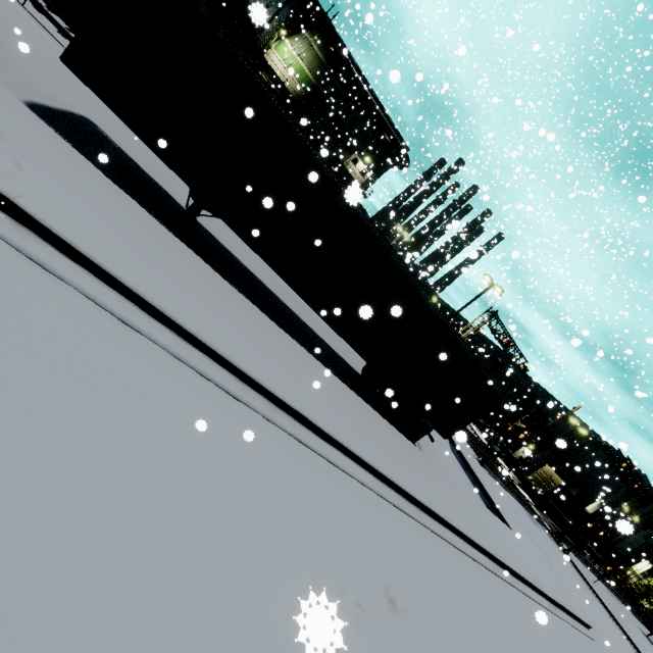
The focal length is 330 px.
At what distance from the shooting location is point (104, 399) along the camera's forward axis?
335cm

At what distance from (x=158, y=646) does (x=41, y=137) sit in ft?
23.1

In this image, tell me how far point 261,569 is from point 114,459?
1.90 meters

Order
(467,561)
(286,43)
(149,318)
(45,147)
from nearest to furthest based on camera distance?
(149,318), (45,147), (467,561), (286,43)

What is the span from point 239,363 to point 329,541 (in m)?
2.95

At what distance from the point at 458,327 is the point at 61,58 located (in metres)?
60.8

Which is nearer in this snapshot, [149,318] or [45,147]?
[149,318]

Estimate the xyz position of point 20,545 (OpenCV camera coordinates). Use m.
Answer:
(-2.02, 1.44, 2.15)

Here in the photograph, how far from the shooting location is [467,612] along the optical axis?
662 cm

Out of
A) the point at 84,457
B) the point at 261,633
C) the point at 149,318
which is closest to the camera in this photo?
the point at 84,457

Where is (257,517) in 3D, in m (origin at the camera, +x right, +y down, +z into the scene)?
(-0.82, 2.29, 3.91)

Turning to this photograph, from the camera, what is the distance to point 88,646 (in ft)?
6.84

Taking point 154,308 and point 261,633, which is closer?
point 261,633

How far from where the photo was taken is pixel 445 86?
9.41 meters

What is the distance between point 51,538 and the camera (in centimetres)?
230

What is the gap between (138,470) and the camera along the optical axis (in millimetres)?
3123

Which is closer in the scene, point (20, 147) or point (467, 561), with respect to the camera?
point (20, 147)

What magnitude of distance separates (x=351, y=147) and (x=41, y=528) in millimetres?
40225

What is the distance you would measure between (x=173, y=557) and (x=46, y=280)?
333 cm

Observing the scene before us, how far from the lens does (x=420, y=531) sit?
7.50m

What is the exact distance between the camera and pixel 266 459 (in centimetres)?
478

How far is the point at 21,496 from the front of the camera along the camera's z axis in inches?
91.4

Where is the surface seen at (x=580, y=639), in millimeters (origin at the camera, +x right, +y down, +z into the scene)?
(9816, 12107, 12641)
